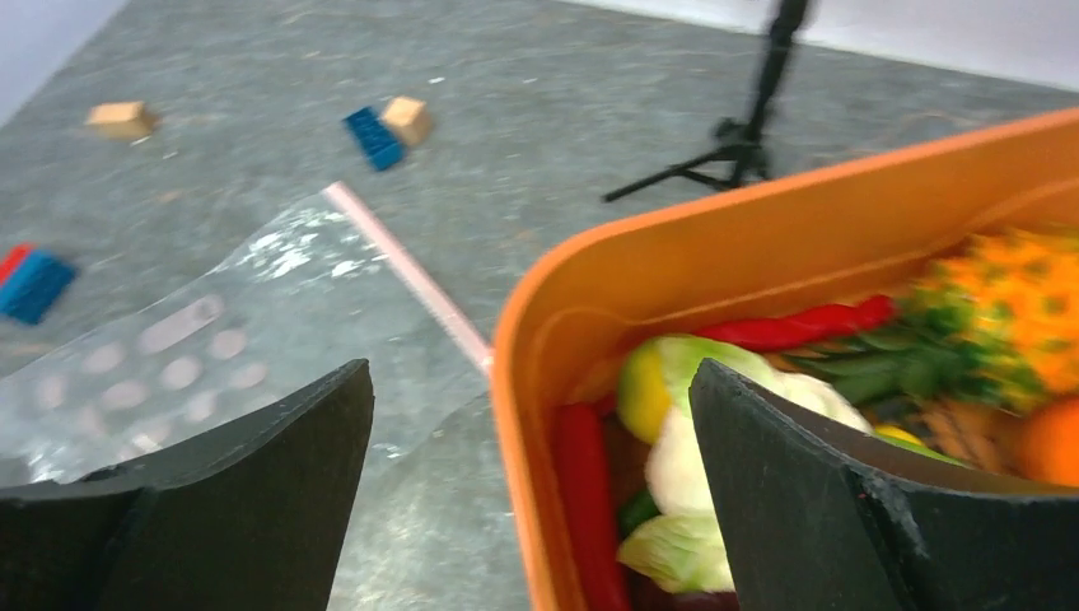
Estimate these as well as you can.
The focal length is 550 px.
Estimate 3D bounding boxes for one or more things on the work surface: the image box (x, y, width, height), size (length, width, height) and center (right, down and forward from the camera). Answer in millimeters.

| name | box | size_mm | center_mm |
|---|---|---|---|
| wooden block | [380, 97, 53, 49] | [35, 35, 32] | [-125, -174, 526] |
| blue block | [344, 107, 62, 65] | [66, 33, 23] | [-157, -157, 526] |

